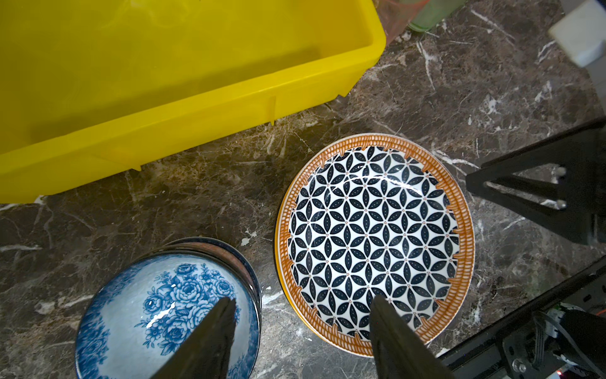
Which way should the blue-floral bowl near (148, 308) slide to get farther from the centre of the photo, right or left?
Left.
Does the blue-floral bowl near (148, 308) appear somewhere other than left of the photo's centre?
No.
